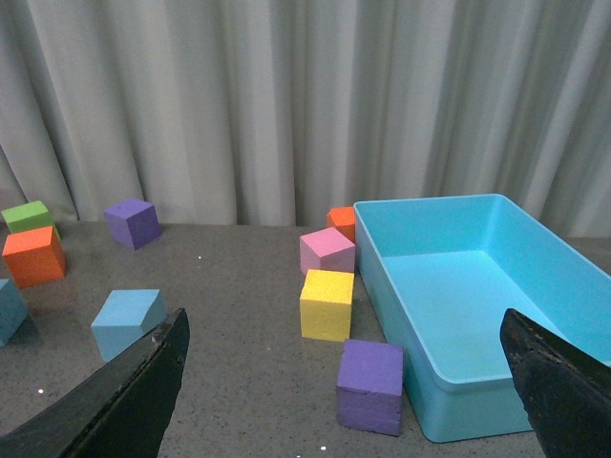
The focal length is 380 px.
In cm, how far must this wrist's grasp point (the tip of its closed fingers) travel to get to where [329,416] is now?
32.1

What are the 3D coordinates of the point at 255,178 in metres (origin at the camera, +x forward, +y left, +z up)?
(0.689, 0.092, 0.099)

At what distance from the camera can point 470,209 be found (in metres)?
0.597

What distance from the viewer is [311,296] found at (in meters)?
0.437

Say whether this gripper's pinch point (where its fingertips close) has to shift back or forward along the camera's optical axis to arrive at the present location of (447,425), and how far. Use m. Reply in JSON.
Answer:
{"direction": "forward", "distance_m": 0.230}

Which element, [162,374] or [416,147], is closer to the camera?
[162,374]

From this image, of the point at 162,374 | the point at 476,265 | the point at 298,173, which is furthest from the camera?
the point at 298,173

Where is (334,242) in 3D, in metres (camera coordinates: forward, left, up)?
(0.542, -0.041, -0.013)

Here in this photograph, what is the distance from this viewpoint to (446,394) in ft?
1.005

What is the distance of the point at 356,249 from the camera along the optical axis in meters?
0.582

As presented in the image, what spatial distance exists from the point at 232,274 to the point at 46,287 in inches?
10.84

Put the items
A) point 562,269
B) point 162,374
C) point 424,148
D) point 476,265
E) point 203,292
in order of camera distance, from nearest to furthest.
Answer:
point 162,374 < point 562,269 < point 203,292 < point 476,265 < point 424,148

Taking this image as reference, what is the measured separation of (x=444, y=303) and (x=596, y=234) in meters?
0.394

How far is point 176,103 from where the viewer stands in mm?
605

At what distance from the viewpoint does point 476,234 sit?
2.035ft

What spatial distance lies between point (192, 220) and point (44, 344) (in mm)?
331

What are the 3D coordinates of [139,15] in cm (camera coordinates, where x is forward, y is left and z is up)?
(55.6, 24.6, 32.2)

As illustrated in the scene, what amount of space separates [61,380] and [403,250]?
49.4 cm

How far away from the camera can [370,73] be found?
0.622 metres

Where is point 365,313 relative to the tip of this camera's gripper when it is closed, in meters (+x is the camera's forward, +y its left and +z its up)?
(0.406, -0.071, -0.084)

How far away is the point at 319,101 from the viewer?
0.641 meters

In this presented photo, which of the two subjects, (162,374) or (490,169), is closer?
(162,374)

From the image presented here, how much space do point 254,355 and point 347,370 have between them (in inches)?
5.35

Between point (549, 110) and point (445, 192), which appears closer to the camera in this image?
point (549, 110)

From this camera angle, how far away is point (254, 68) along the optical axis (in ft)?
1.905

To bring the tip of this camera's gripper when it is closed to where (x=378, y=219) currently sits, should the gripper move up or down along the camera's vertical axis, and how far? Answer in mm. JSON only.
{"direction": "up", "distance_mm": 44}

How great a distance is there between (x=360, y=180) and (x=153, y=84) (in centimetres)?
39.0
